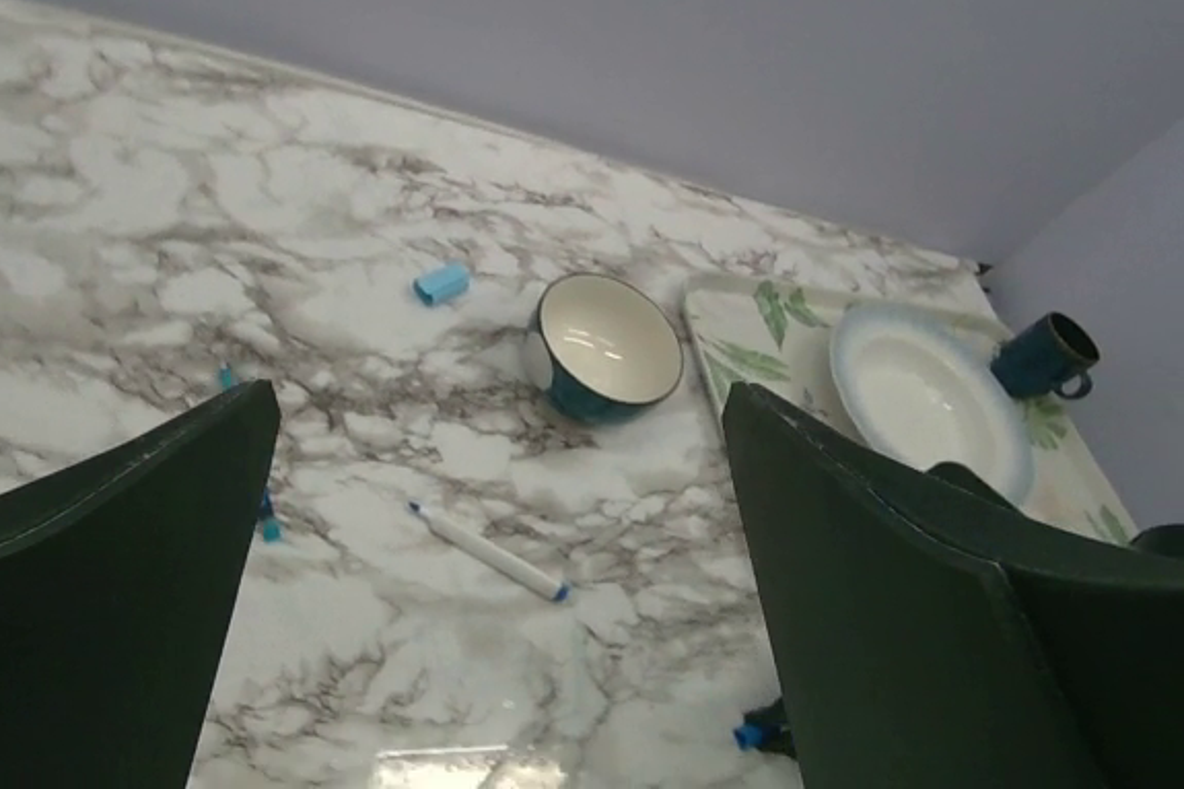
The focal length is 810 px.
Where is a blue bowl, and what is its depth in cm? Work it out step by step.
Pixel: (602, 351)
Edge pixels: (544, 295), (654, 405)
Size in pixels = √((654 - 544)² + (405 - 295)²) = 156 px
Physical size ≈ 11.0 cm
Depth = focal length × physical size / size in pixels = 810 × 11.0 / 156 = 57.1 cm
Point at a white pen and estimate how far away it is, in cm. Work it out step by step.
Pixel: (482, 551)
Edge pixels: (414, 513), (566, 596)
Size in pixels = √((566 - 414)² + (596 - 513)²) = 173 px
Physical size ≈ 10.7 cm
Depth = focal length × physical size / size in pixels = 810 × 10.7 / 173 = 50.1 cm
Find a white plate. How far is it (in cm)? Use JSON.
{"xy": [927, 402], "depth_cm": 73.7}
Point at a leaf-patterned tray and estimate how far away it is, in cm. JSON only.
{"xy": [758, 330], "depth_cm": 73.2}
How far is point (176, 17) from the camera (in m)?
0.677
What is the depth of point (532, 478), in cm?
54.9
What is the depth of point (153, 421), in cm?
47.2
